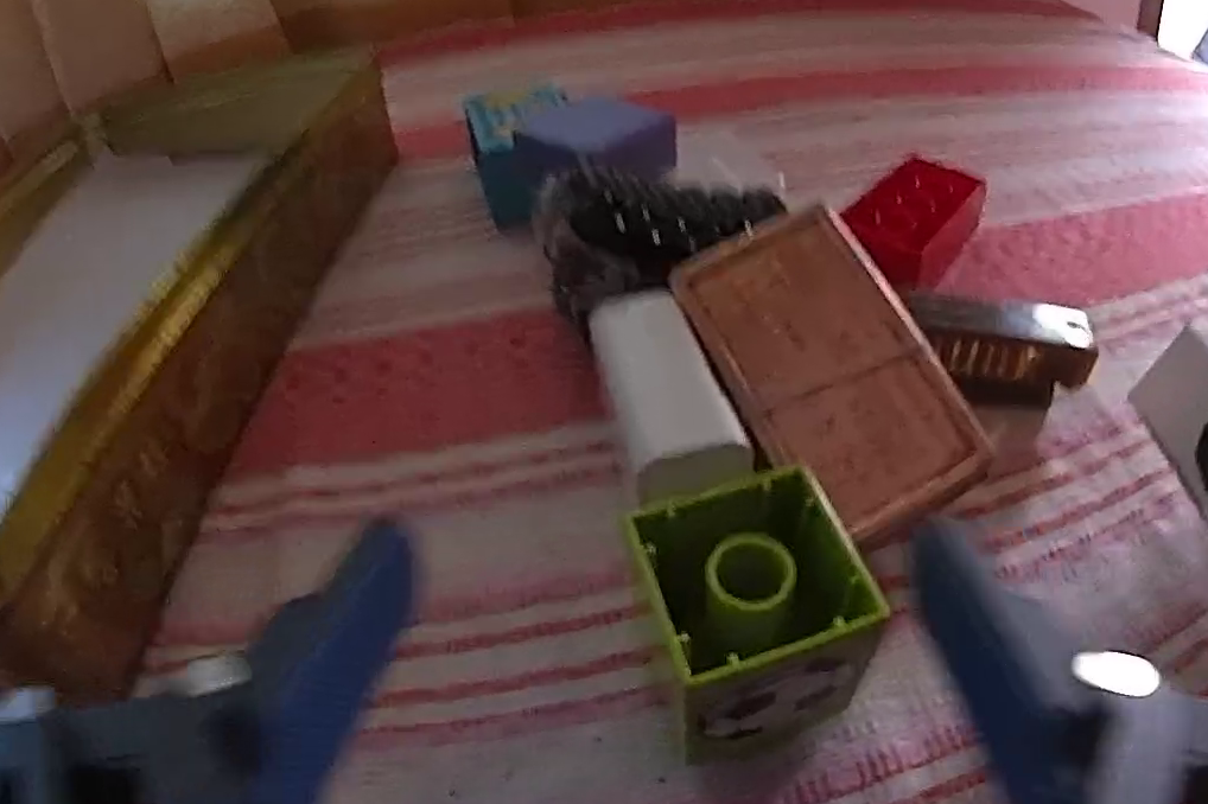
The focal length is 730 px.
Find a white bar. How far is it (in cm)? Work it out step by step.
Position in the image: (665, 388)
Opposite edges: (611, 408), (716, 378)
Span in the image = √((716 − 611)² + (408 − 378)²) = 109 px
True span ≈ 2.1 cm
Distance from the camera = focal length × true span / span in the image = 730 × 2.1 / 109 = 14.1 cm
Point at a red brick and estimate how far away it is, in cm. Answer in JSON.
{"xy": [920, 210], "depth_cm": 22.0}
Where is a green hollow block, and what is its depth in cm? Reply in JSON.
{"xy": [760, 613], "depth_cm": 9.7}
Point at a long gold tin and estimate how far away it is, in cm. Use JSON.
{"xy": [125, 423], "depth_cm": 13.2}
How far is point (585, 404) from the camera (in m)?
0.188
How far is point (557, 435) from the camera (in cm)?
18.0
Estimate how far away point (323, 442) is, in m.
0.178
